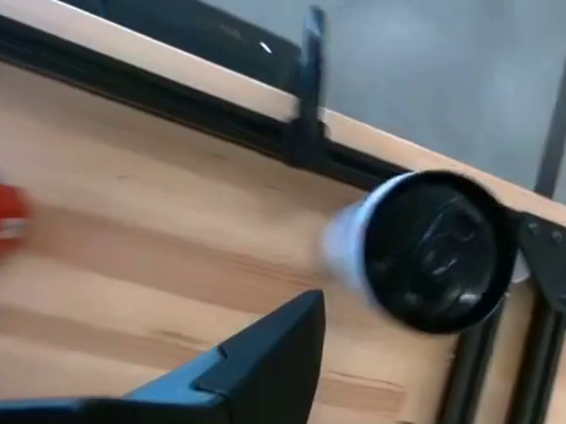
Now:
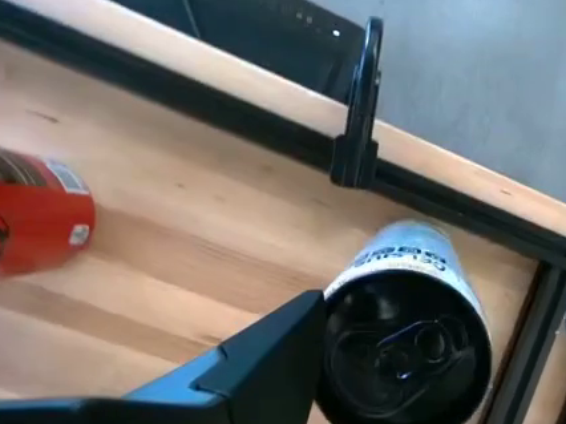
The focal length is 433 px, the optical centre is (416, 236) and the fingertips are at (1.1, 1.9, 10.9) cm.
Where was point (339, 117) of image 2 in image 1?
[286, 104]
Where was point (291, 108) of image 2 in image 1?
[238, 95]
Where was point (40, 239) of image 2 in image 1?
out of view
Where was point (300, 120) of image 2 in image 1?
[248, 106]
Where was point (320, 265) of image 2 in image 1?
[281, 251]
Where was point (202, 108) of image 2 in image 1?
[145, 96]
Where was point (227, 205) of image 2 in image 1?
[178, 195]
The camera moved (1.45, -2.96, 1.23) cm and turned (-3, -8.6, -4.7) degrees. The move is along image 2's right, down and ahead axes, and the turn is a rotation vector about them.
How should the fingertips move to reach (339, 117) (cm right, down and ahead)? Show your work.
In image 1: (286, 104)
Lens distortion: small
Without the rotation = (286, 104) rotated by (3, 8.6, 4.7) degrees = (364, 76)
Shift in y = 76 - 117 = -41 px
Pixels from centre = 76 - 236 = -160 px
Depth = (focal length · move down - pixels from centre · move ahead) / shift = (433 · (-2.96) - (-160) · 1.23) / (-41) = (-1281.68 - (-196.8)) / (-41) = -1084.88 / (-41) = 26.5 cm
Right of the camera = (x - centre x) · depth / focal length = (339 - 416) · 26.5 / 433 = -4.7 cm
Down from the camera = (y - centre y) · depth / focal length = (117 - 236) · 26.5 / 433 = -7.3 cm
From the fingertips = (right, down, depth) - fingertips = (-4.7, -7.3, 26.5) - (1.1, 1.9, 10.9) = (-5.8, -9.2, 15.6) cm
If I closed now, would that point be between the fingertips? no
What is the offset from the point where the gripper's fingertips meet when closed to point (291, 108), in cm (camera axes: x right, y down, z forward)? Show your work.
In image 1: (238, 95)
Lens distortion: small
Without the rotation = (238, 95) rotated by (3, 8.6, 4.7) degrees = (320, 65)
Shift in y = 65 - 108 = -43 px
Pixels from centre = 65 - 236 = -171 px
Depth = (focal length · move down - pixels from centre · move ahead) / shift = (433 · (-2.96) - (-171) · 1.23) / (-43) = (-1281.68 - (-210.33)) / (-43) = -1071.35 / (-43) = 24.9 cm
Right of the camera = (x - centre x) · depth / focal length = (291 - 416) · 24.9 / 433 = -7.2 cm
Down from the camera = (y - centre y) · depth / focal length = (108 - 236) · 24.9 / 433 = -7.4 cm
From the fingertips = (right, down, depth) - fingertips = (-7.2, -7.4, 24.9) - (1.1, 1.9, 10.9) = (-8.3, -9.3, 14.0) cm
If I closed now, would that point be between the fingertips? no
